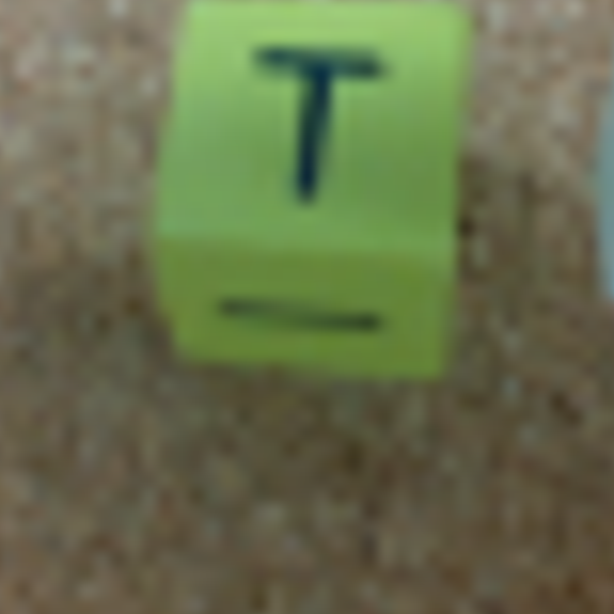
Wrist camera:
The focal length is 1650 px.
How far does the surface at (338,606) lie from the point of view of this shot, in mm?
It's roughly 200 mm from the lens.
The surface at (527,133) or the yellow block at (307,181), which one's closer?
Should be the yellow block at (307,181).
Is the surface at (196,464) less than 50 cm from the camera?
yes
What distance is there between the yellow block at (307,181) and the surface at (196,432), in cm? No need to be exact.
Roughly 4 cm in a straight line.
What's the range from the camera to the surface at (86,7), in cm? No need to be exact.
24 cm, roughly.
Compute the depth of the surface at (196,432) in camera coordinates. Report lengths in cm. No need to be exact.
Roughly 21 cm.
